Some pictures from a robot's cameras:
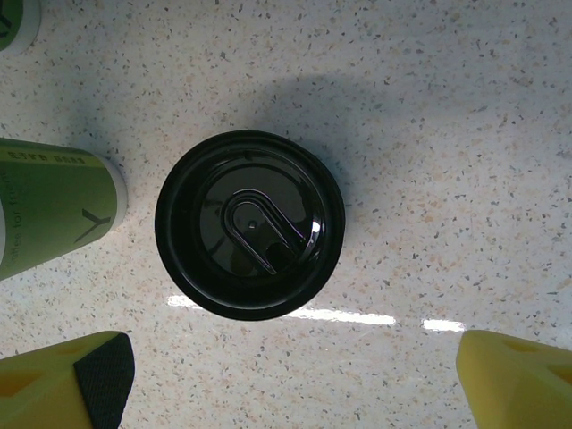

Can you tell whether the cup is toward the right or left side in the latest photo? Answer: Left
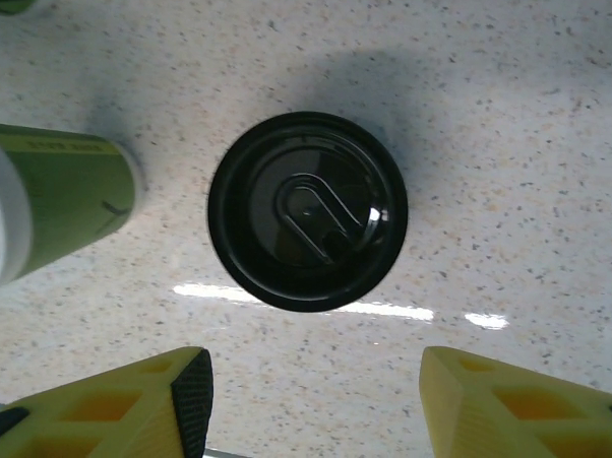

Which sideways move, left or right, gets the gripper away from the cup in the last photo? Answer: Right
